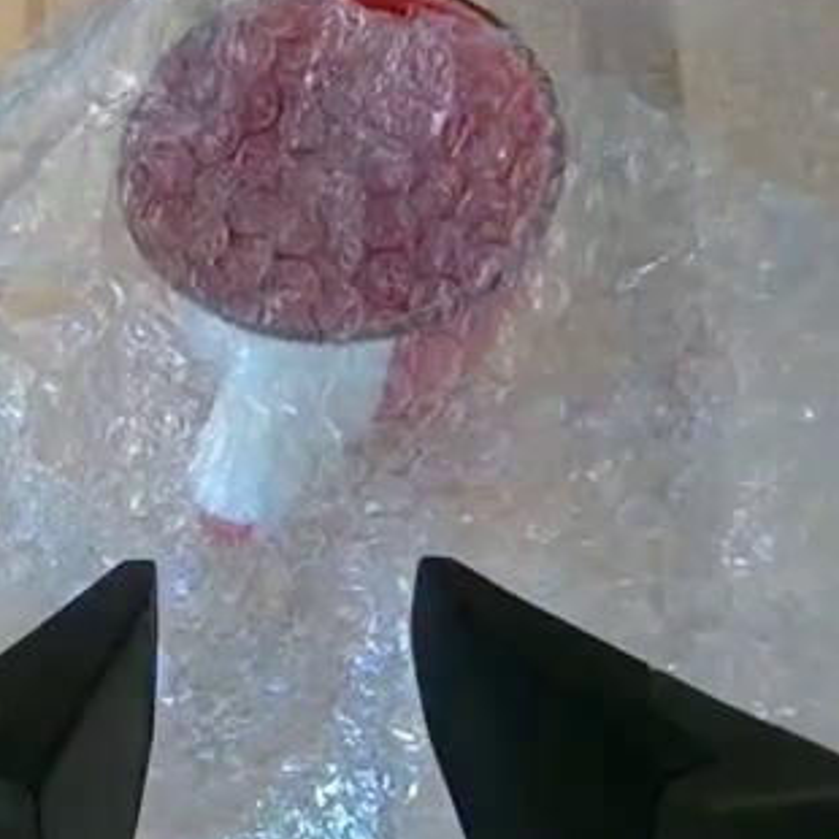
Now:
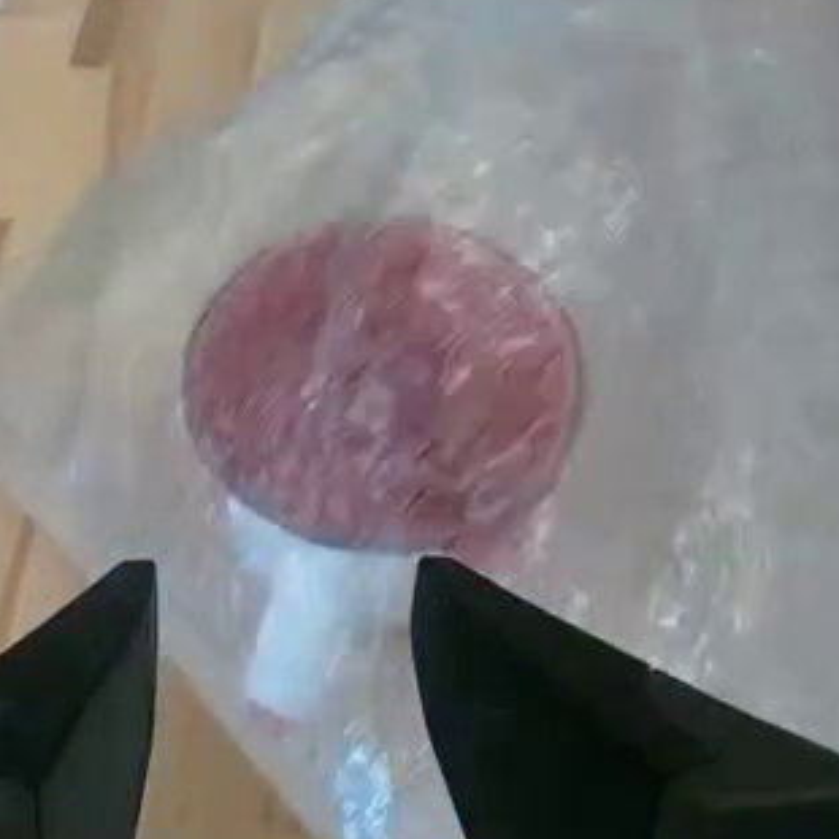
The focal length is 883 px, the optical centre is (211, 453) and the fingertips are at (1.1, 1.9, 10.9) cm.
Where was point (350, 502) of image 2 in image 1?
[305, 283]
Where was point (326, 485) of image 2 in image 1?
[279, 267]
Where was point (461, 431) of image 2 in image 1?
[429, 181]
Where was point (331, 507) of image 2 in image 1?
[285, 292]
